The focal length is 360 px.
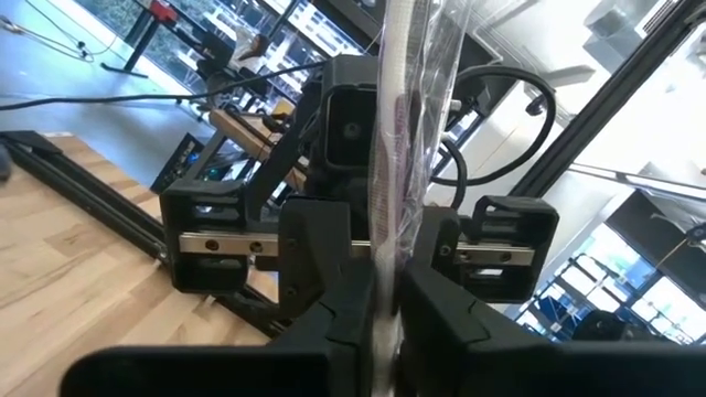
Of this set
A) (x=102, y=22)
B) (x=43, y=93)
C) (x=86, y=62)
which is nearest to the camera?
(x=43, y=93)

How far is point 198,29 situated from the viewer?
3.777 metres

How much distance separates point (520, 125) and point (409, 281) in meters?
4.635

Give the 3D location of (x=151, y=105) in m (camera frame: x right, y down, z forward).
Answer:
(-2.147, -1.019, 3.740)

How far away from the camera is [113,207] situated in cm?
62.0

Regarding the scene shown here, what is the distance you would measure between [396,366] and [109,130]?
3262 mm

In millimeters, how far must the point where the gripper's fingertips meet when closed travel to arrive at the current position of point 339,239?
46

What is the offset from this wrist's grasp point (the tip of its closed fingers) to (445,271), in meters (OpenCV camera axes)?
(0.032, 0.014, 0.058)

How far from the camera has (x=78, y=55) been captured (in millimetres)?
3438

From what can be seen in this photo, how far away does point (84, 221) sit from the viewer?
1.860ft

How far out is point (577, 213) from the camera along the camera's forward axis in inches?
149.50

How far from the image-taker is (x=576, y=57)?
3.408 metres

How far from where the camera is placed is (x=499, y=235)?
18.1cm

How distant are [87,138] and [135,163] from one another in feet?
1.066

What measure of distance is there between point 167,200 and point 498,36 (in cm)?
454.2

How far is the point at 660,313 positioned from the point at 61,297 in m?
5.457

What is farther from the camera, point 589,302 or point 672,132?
point 589,302

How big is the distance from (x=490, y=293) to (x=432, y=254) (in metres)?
0.055

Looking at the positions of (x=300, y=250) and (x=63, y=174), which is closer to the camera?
(x=300, y=250)

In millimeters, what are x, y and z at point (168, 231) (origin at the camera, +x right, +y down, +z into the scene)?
(-87, 14, 165)

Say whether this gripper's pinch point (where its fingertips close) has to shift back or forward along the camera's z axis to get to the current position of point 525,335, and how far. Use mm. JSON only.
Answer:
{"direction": "back", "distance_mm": 50}

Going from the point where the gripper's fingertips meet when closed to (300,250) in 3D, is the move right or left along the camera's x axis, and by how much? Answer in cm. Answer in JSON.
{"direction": "left", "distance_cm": 3.3}

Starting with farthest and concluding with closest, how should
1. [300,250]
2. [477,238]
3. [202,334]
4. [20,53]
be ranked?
[20,53]
[202,334]
[477,238]
[300,250]

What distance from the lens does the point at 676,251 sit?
4096 mm

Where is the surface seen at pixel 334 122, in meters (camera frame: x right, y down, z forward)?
(-0.010, -0.039, 0.175)

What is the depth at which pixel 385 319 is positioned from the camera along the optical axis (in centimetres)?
9.3

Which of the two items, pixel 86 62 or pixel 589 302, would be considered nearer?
pixel 86 62
